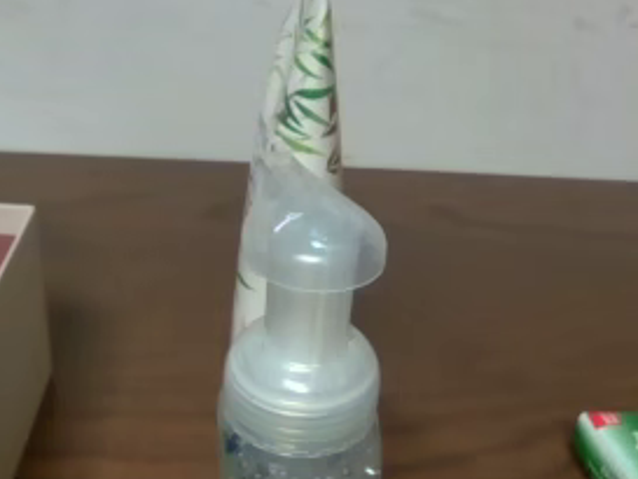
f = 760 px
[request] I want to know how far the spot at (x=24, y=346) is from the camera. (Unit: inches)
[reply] Estimated at 12.5 in.
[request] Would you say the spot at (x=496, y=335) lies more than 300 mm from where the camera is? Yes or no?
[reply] yes
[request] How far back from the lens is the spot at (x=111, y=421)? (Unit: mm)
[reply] Looks like 349 mm.
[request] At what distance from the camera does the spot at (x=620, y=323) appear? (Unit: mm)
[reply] 457 mm.
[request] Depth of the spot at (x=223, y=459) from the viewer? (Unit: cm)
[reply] Roughly 20.2 cm from the viewpoint.
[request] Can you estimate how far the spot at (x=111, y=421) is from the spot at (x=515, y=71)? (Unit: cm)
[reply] About 40.8 cm, straight-line.
